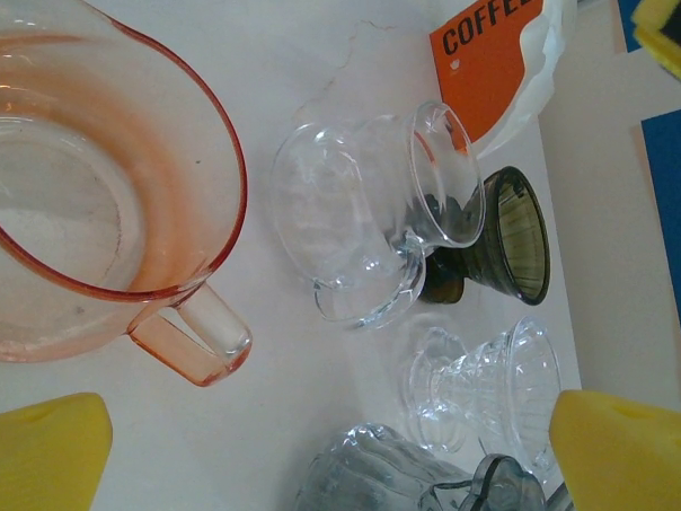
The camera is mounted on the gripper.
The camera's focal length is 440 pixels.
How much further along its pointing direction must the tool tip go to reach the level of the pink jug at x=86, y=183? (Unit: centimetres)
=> 11.0 cm.
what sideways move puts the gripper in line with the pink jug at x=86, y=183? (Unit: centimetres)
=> 10.2 cm left.
